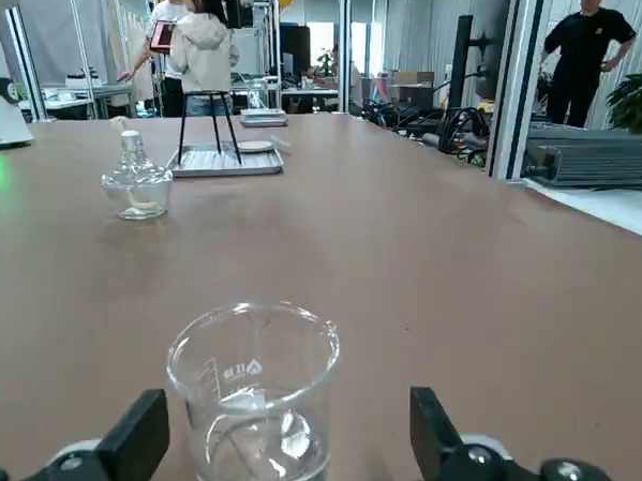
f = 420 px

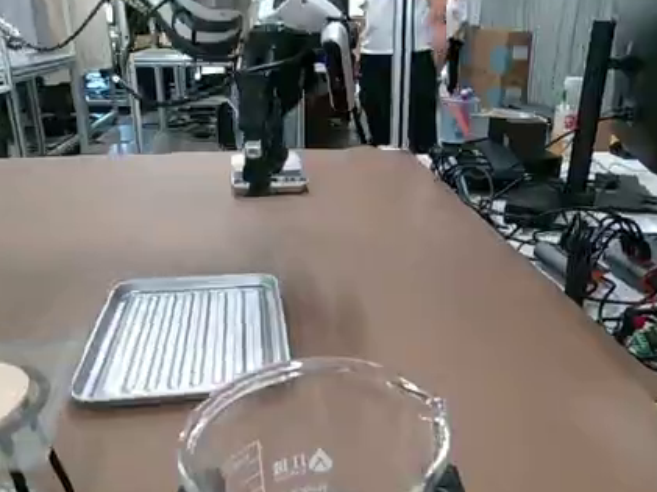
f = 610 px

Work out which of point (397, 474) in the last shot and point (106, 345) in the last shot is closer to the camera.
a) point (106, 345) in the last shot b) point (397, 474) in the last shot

b

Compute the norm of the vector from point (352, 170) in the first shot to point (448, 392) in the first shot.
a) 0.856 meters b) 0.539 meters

b

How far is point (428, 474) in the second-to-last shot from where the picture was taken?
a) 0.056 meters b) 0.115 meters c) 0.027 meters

b

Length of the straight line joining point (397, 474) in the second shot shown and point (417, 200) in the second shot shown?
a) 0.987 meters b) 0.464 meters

a

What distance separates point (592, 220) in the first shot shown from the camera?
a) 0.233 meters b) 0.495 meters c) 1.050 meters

b

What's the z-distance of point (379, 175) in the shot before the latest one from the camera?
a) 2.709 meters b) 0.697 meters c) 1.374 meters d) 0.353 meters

b

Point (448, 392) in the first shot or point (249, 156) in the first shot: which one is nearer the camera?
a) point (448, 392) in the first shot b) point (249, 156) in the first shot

a

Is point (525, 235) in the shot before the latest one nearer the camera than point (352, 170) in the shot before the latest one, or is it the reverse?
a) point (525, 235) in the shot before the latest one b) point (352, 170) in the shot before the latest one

a

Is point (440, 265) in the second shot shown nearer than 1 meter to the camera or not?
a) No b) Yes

b

